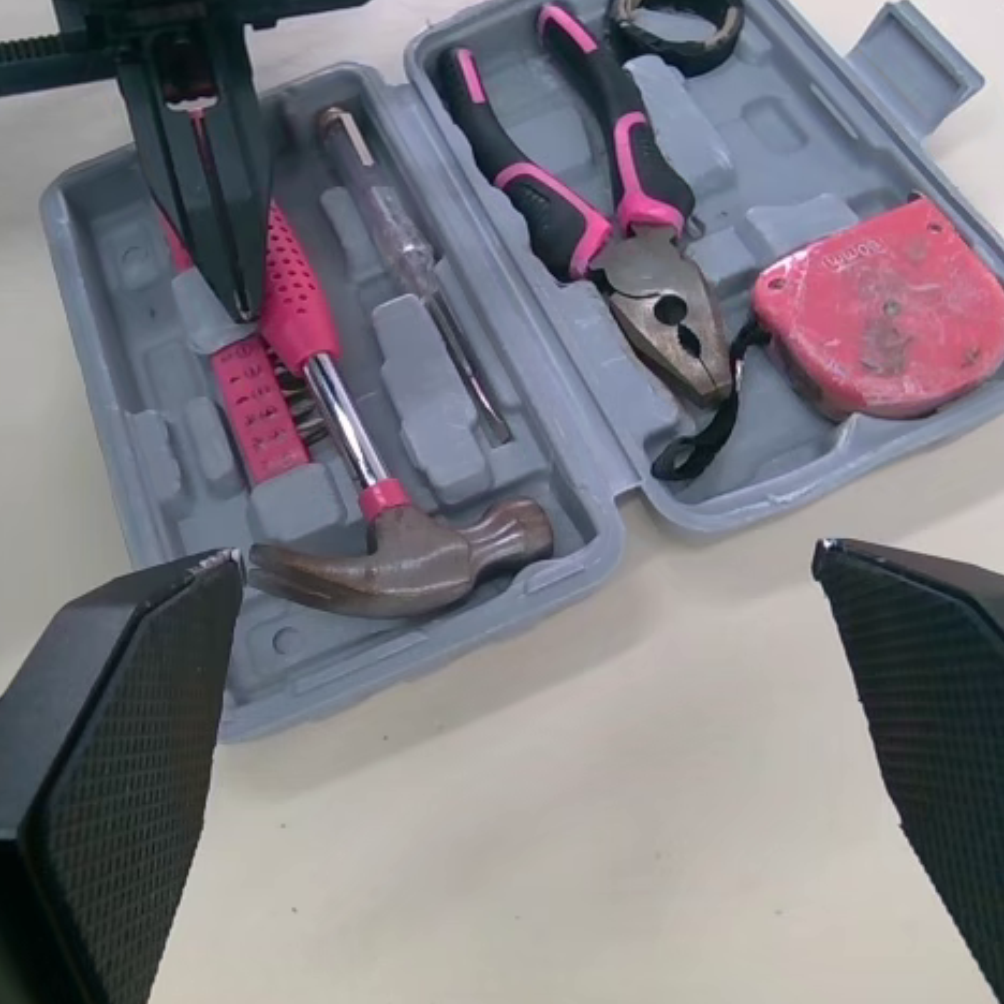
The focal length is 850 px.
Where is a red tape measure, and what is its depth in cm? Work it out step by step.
Position in the image: (867, 303)
Edge pixels: (791, 371), (987, 264)
Size in pixels = √((987 - 791)² + (371 - 264)²) = 223 px
Real size ≈ 6.2 cm
Distance from the camera = focal length × real size / size in pixels = 850 × 6.2 / 223 = 23.6 cm
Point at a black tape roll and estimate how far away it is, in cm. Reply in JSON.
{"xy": [670, 13], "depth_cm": 29.1}
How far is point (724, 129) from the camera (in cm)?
27.1
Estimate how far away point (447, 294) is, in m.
0.252
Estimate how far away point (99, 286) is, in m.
0.266
